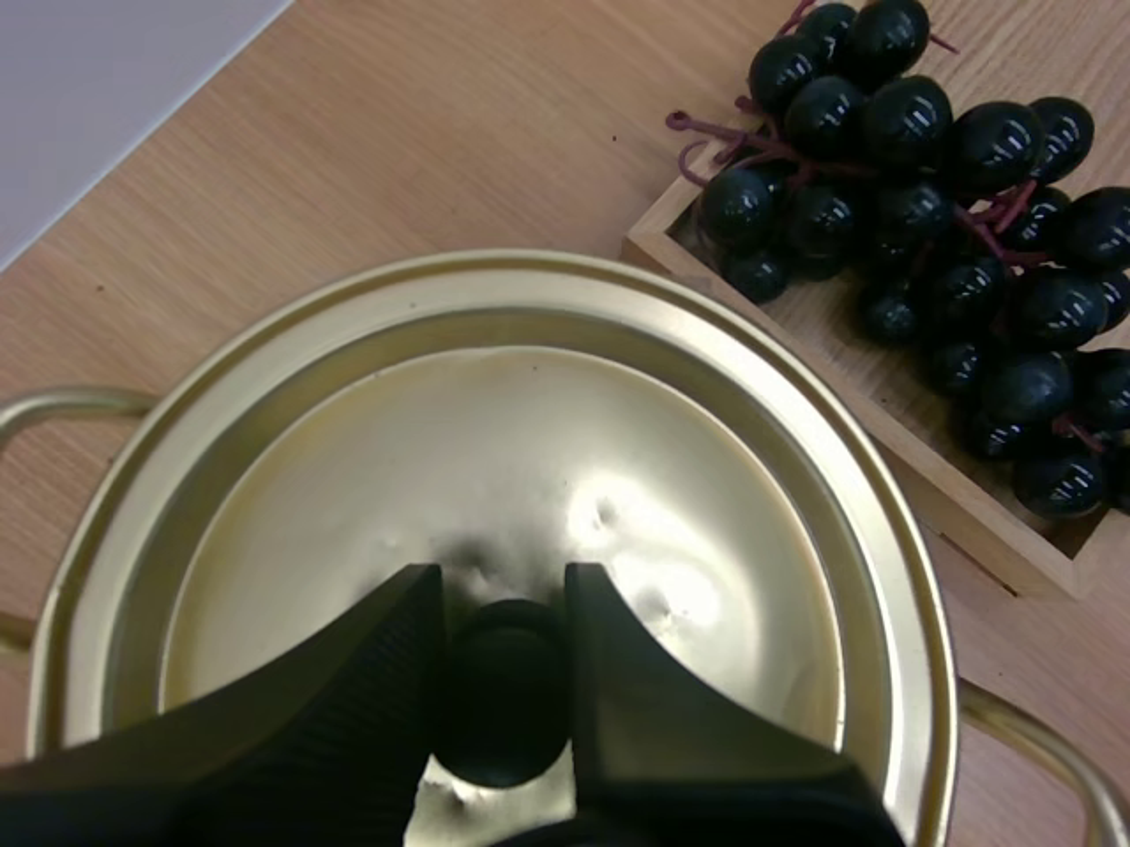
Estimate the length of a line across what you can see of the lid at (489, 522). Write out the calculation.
Actual size ≈ 16.2 cm
Edge pixels: (105, 482), (928, 568)
Size in pixels = √((928 − 105)² + (568 − 482)²) = 827 px
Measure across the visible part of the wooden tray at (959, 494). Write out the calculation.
Actual size ≈ 15.9 cm
Edge pixels: (655, 204), (1093, 579)
Size in pixels = √((1093 − 655)² + (579 − 204)²) = 577 px
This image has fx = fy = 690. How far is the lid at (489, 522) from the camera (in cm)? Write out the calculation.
Distance = focal length × actual size / size in pixels = 690 × 16.2 / 827 = 13.5 cm
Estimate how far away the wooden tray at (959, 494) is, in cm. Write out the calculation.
Distance = focal length × actual size / size in pixels = 690 × 15.9 / 577 = 19.0 cm
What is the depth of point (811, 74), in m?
0.185
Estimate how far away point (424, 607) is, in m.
0.119
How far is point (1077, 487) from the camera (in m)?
0.177
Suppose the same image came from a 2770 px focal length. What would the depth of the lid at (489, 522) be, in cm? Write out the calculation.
Distance = focal length × actual size / size in pixels = 2770 × 16.2 / 827 = 54.3 cm
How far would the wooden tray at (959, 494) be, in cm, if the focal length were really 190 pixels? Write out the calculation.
Distance = focal length × actual size / size in pixels = 190 × 15.9 / 577 = 5.2 cm
